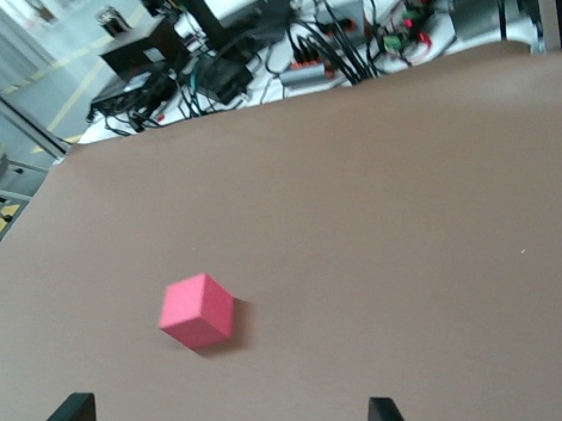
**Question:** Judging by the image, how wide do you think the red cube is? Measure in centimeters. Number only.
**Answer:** 8.1

